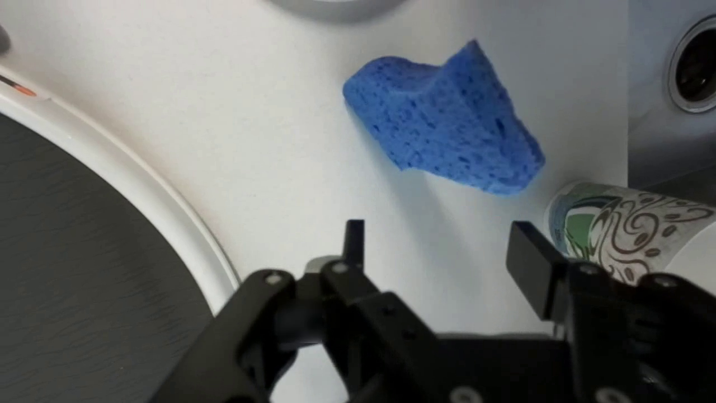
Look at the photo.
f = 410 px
[request] How far away does the spot at (297, 50) sit from the point where this was shot? Use a full sentence.
[reply] By my estimate, the spot at (297, 50) is 244 mm from the camera.
[request] At what distance from the camera does the printed cup appear? Use a full sentence.
[reply] The range from the camera to the printed cup is 239 mm.
[request] Locate a sink and estimate the distance from the camera (mm).
[reply] (651, 131), 534 mm
[request] What's the range from the camera to the spot at (313, 210)? Use a full sentence.
[reply] The distance from the camera to the spot at (313, 210) is 279 mm.
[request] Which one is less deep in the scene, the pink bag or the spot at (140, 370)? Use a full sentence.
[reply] I can't answer that: there isn't a pink bag in the photo.
